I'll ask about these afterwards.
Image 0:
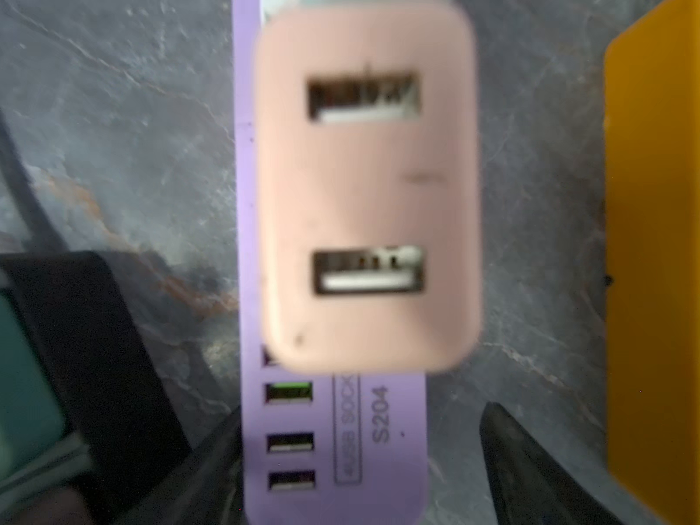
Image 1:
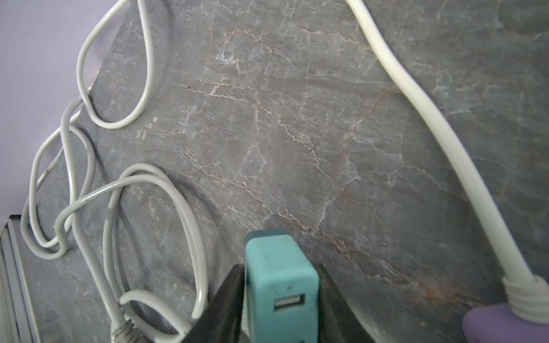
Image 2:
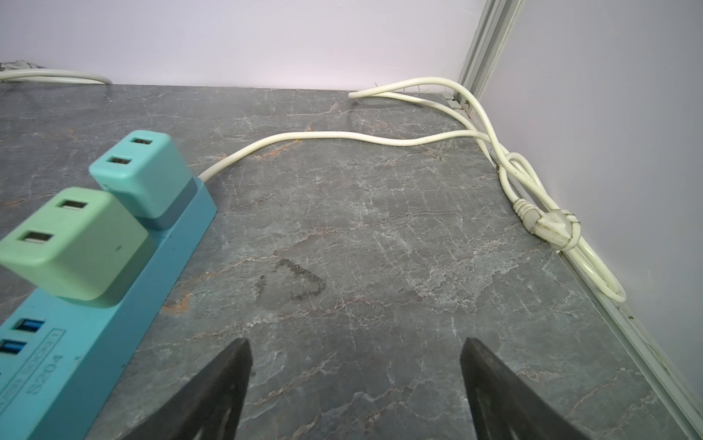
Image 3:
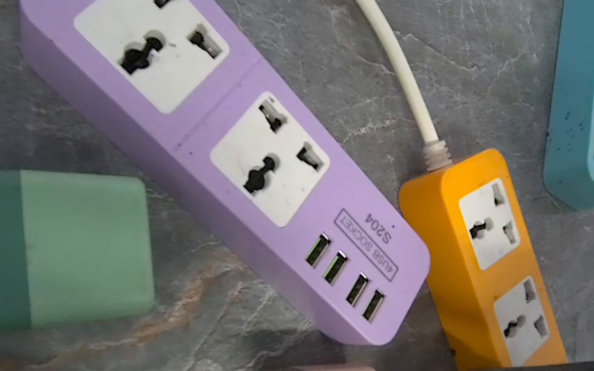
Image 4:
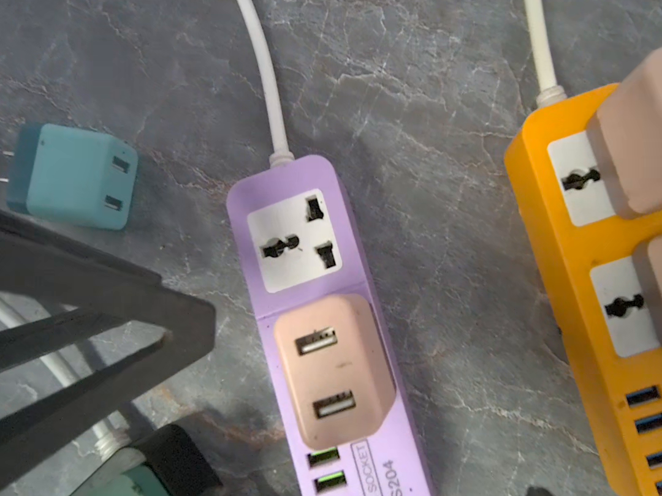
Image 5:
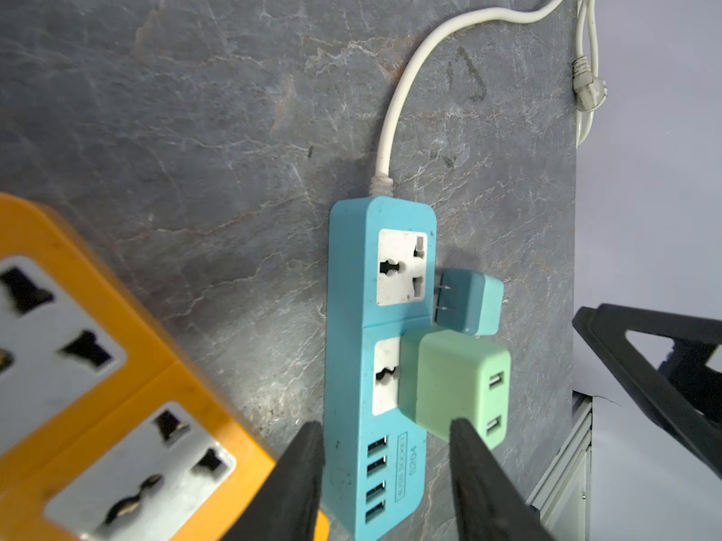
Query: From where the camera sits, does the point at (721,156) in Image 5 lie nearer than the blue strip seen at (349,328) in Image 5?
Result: no
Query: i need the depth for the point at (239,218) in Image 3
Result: Close to 161 mm.
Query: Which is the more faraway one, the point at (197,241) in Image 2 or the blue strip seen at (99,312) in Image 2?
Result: I think the point at (197,241) in Image 2.
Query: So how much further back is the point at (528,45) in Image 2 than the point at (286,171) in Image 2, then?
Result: 75 mm behind.
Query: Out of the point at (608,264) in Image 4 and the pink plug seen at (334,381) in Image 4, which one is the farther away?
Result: The point at (608,264) in Image 4 is the farther one.
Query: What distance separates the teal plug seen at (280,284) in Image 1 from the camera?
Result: Looks like 70 mm.
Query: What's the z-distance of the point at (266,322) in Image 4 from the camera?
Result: Maybe 173 mm.
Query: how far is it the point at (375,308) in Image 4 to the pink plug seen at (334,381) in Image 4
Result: Estimated: 51 mm.
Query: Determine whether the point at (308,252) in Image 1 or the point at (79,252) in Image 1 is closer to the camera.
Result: It's the point at (308,252) in Image 1.
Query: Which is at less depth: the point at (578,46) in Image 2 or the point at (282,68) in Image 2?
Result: The point at (578,46) in Image 2 is nearer the lens.
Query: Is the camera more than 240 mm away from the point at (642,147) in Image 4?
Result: no
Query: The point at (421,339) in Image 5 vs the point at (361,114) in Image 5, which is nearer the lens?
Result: Pretty sure it's the point at (421,339) in Image 5.
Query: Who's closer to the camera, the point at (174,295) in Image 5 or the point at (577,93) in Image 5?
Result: The point at (174,295) in Image 5 is closer to the camera.
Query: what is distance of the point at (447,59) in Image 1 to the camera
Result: Around 106 mm.
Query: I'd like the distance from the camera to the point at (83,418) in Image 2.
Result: Its depth is about 119 mm.
